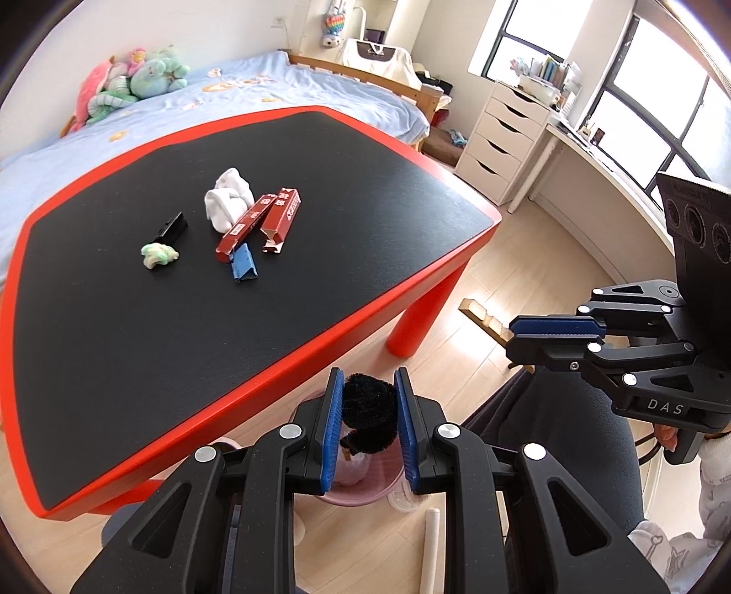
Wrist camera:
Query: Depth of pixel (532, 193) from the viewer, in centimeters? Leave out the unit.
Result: 159.7
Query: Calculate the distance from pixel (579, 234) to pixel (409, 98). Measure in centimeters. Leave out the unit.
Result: 152.2
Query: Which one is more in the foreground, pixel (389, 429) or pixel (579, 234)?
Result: pixel (389, 429)
